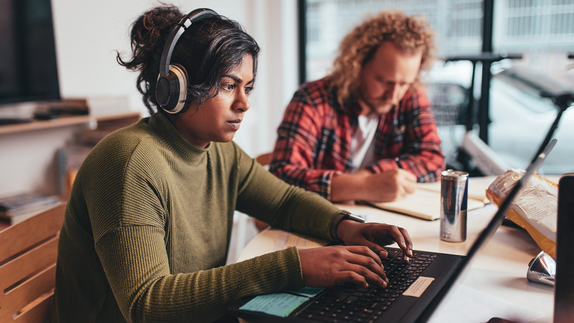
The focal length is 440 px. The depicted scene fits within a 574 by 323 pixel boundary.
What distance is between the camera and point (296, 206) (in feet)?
3.72

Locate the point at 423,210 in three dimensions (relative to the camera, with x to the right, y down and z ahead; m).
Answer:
(0.37, 0.13, 1.20)

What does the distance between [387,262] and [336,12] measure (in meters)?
3.15

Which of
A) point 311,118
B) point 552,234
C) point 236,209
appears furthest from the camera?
point 311,118

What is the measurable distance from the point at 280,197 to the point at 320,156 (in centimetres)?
50

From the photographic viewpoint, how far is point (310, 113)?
1565 millimetres

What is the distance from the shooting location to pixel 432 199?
1.31m

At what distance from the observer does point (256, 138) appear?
11.9ft

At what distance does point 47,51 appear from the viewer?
1.82m

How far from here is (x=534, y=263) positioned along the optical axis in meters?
0.83

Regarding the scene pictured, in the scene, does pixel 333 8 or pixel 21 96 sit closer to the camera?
pixel 21 96

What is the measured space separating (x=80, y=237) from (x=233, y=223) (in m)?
0.39

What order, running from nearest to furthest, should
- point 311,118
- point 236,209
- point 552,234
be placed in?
point 552,234 → point 236,209 → point 311,118

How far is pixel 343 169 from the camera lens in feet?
5.43

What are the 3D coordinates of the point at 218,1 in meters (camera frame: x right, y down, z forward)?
(-0.47, -1.10, 3.07)

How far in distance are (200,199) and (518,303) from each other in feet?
2.14

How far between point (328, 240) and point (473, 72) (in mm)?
1997

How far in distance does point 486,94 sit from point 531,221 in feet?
8.11

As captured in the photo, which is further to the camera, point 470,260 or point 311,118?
point 311,118

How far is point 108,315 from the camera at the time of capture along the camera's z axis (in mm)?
869

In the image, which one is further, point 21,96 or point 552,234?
point 21,96

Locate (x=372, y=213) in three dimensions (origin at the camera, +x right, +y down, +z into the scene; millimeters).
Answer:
(233, 143, 1222)

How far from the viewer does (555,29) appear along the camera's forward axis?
3033 mm
